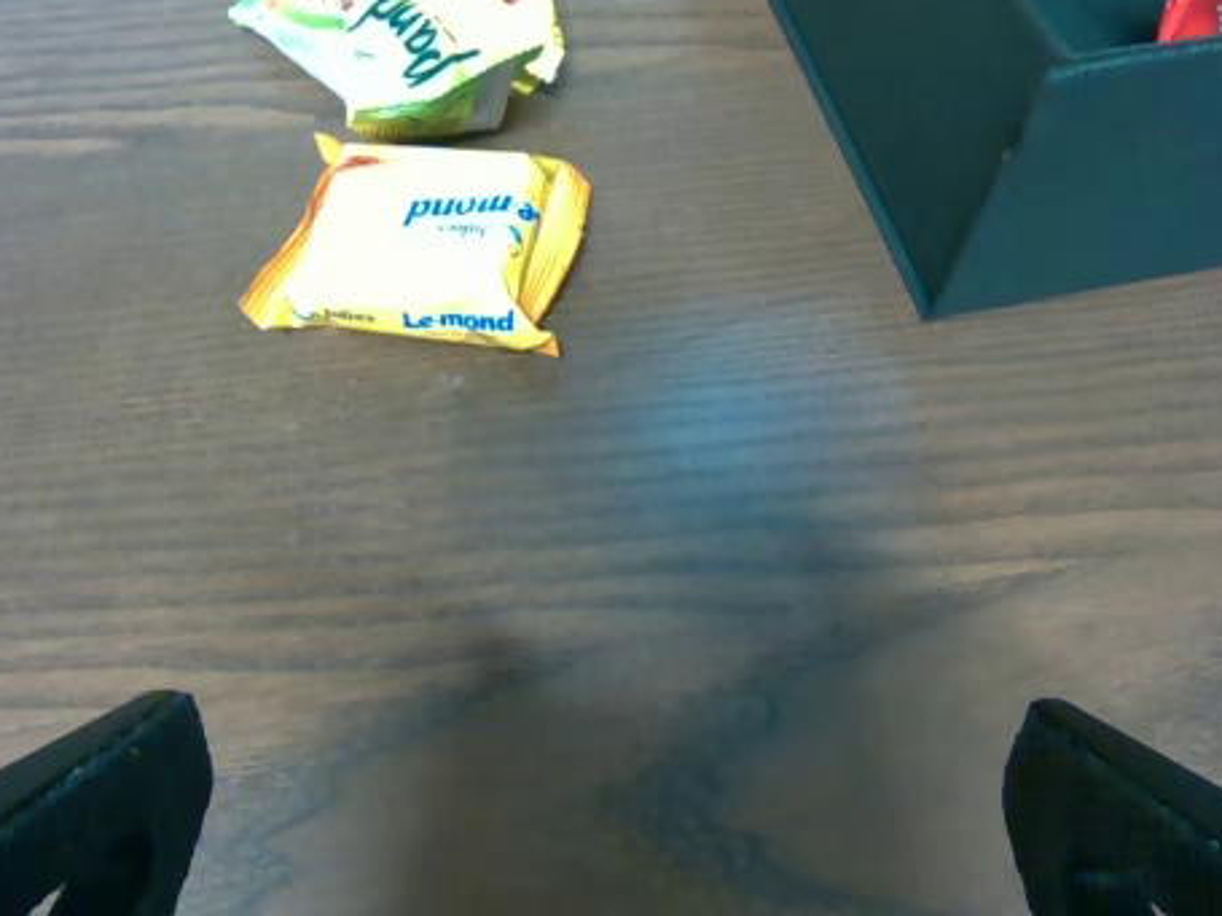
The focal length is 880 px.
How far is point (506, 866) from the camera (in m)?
0.168
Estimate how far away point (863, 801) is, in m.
0.171
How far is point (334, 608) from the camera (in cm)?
19.5
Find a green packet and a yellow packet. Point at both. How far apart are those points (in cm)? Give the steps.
Green packet: at (417, 60), depth ≈ 23.6 cm
Yellow packet: at (428, 248), depth ≈ 21.7 cm
Gap across the image ≈ 5.6 cm
Depth gap = 23.6 - 21.7 = 1.9 cm
Distance = sqrt(gap across the image^2 + depth gap^2) = sqrt(5.6^2 + 1.9^2) = 5.9 cm
